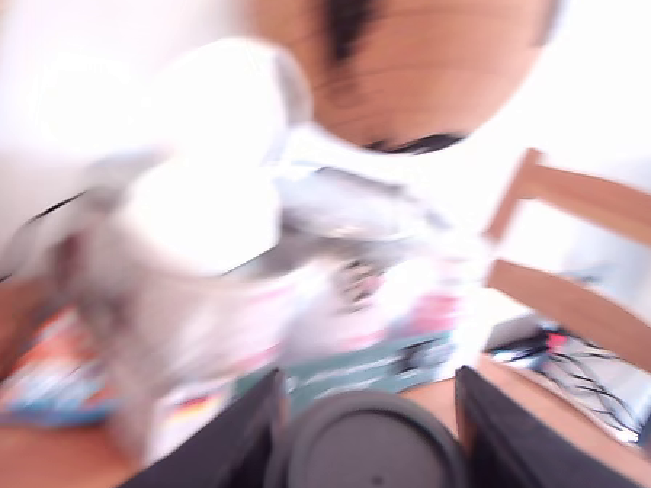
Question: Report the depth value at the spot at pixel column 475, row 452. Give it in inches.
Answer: Approximately 4.3 in.

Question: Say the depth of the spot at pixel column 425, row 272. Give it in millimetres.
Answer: It's 458 mm away.

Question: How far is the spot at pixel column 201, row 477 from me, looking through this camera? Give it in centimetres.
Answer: Estimated at 9.1 cm.

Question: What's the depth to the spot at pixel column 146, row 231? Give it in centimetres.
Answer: Approximately 35.0 cm.

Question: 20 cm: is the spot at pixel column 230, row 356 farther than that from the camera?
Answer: Yes

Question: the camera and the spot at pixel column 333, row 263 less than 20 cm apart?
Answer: No

